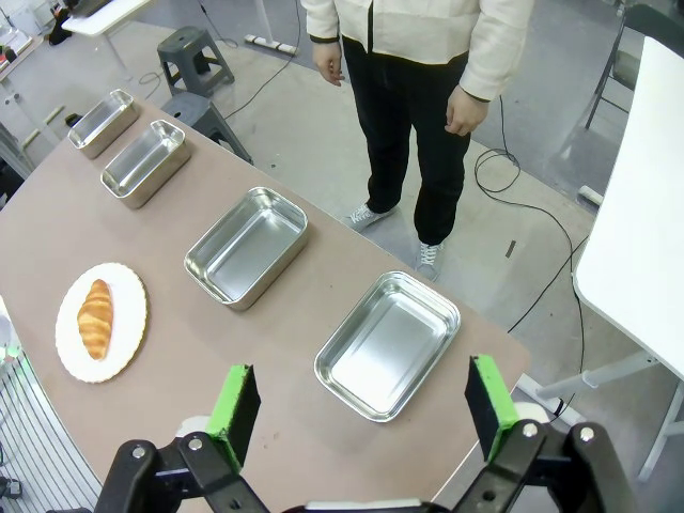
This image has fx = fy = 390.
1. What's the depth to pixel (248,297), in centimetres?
Approximately 55.1 cm
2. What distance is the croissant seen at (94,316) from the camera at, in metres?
Approximately 0.557 m
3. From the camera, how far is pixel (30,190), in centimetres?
Approximately 78.1 cm
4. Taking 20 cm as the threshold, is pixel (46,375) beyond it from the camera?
Yep
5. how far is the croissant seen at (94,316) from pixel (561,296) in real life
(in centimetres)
Approximately 159.6 cm
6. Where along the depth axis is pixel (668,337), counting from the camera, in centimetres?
Approximately 48.0 cm
